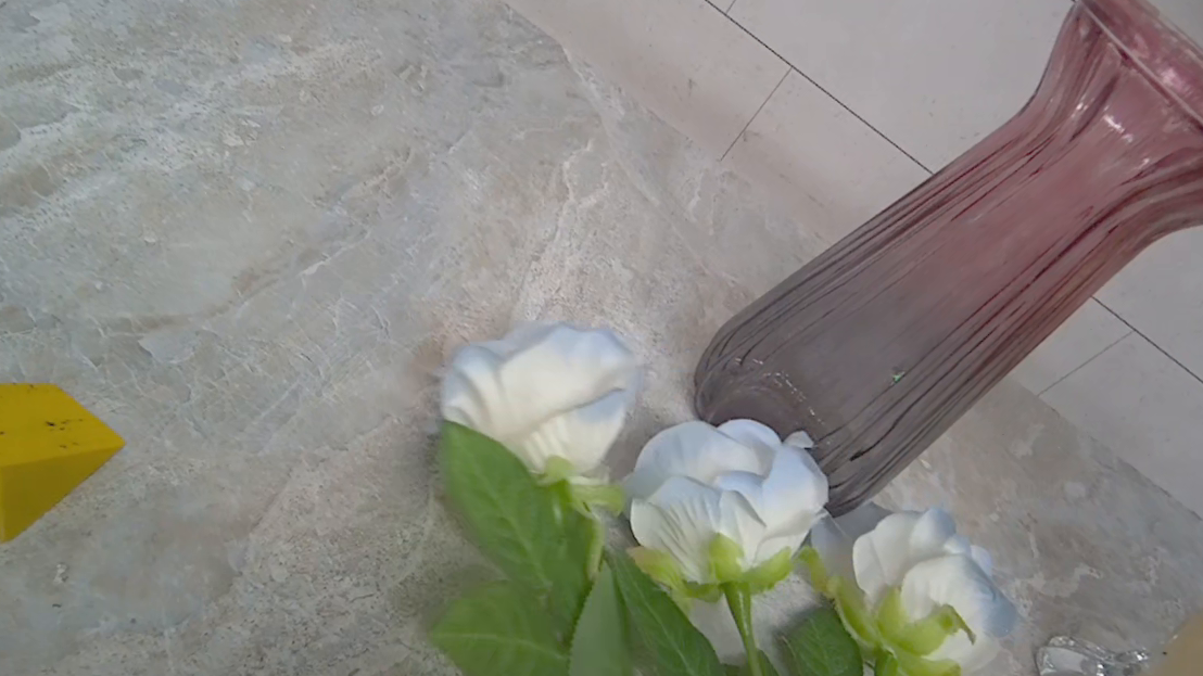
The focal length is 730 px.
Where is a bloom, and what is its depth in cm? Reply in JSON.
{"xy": [547, 385], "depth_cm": 23.7}
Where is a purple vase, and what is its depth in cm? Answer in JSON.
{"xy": [1141, 150], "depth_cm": 23.2}
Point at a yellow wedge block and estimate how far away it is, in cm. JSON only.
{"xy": [12, 444], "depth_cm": 17.5}
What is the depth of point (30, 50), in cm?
28.8
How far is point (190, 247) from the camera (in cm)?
27.0
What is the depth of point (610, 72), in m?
0.538
